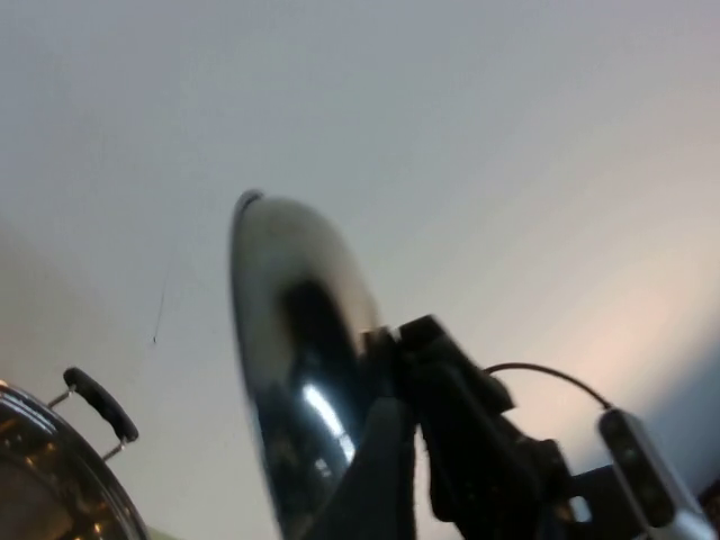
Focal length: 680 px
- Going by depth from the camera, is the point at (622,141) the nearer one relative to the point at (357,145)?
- no
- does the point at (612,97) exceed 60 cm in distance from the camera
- yes
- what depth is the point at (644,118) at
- around 79.4 cm
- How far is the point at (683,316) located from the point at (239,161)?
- around 78.2 cm
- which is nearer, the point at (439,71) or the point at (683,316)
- the point at (439,71)
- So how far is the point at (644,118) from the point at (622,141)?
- around 3.4 cm
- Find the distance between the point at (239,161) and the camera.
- around 60.9 cm
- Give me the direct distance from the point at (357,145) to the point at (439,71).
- around 10.5 cm
